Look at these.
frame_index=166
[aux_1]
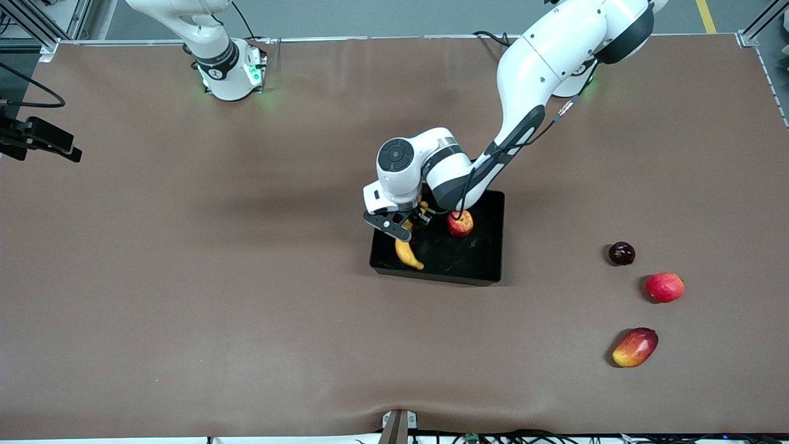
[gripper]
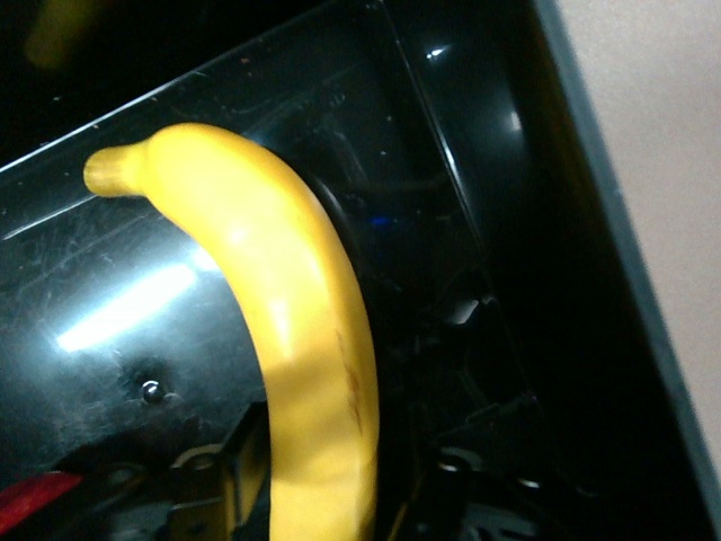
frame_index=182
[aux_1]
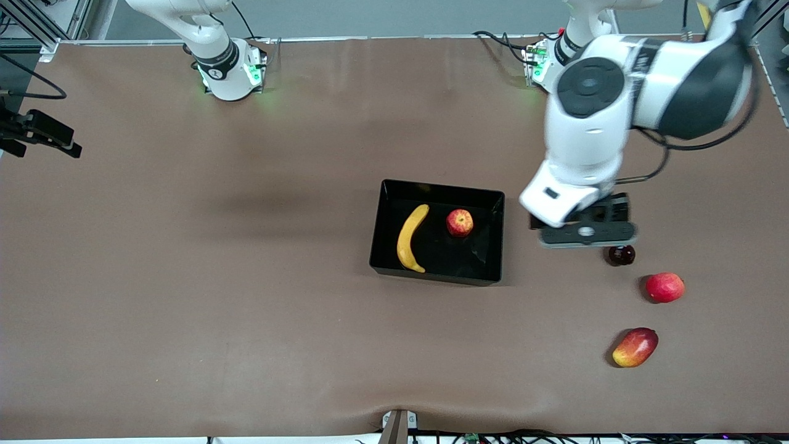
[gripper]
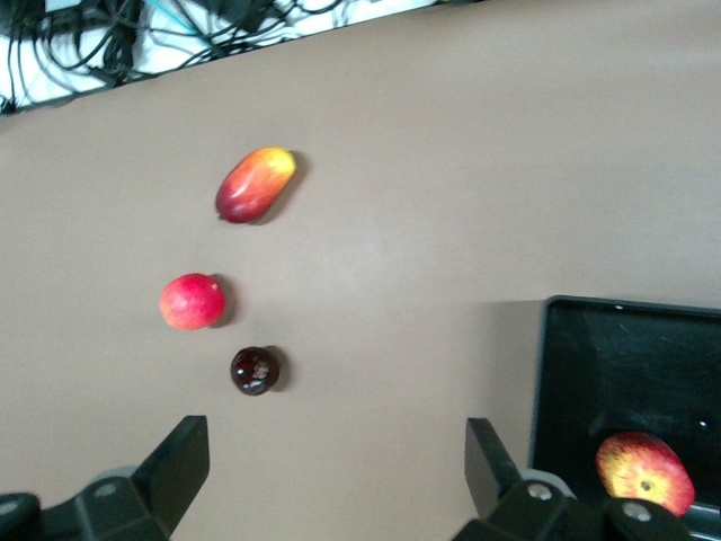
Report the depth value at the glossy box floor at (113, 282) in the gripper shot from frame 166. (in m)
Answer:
0.180
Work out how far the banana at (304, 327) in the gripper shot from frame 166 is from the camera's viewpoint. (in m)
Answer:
0.124
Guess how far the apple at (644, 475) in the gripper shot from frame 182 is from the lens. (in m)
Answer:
0.380
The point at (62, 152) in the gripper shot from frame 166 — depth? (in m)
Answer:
0.173
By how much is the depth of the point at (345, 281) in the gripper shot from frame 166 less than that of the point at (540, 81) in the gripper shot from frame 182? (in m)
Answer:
0.345
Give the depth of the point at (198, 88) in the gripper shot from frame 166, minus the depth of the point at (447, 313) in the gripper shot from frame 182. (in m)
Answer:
-0.342
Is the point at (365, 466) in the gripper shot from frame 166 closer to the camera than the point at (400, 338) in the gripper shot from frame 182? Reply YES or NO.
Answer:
YES
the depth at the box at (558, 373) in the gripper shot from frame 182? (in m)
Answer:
0.467
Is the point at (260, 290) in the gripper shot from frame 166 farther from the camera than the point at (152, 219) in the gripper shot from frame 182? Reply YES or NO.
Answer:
NO
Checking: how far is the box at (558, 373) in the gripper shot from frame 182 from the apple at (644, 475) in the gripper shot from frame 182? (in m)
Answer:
0.118
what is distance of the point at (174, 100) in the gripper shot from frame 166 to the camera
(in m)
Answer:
0.166
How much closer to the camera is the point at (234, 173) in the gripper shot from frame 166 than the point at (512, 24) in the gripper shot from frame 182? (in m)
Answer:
0.355
